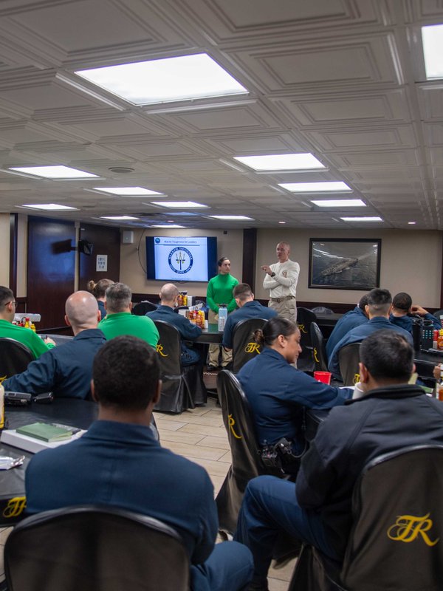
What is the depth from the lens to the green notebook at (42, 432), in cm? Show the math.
Edges: (16, 428), (71, 436)
Actual size across the line of sight ≈ 20.6 cm
Apparent size = √((71 − 16)² + (436 − 428)²) = 56 px
Focal length ≈ 550 px
Depth = focal length × actual size / apparent size = 550 × 20.6 / 56 = 202.3 cm
